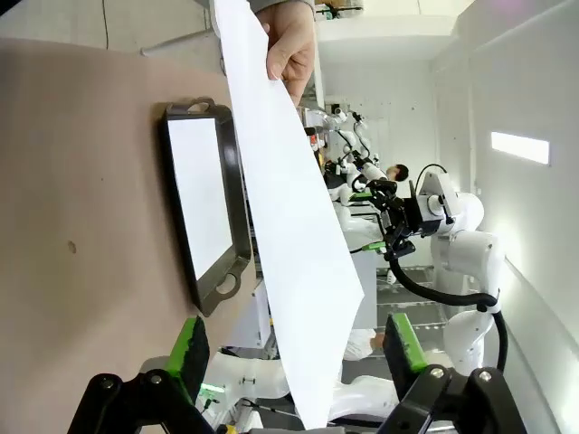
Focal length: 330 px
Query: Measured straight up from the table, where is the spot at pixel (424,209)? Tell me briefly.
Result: It's 42.9 centimeters up.
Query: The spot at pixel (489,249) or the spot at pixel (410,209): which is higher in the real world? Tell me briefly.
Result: The spot at pixel (489,249) is higher.
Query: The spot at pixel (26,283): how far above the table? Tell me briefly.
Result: Its height is 0.0 centimeters.
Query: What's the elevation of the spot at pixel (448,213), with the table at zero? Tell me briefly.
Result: Its height is 47.3 centimeters.
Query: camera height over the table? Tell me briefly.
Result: The camera is at 31.6 centimeters.
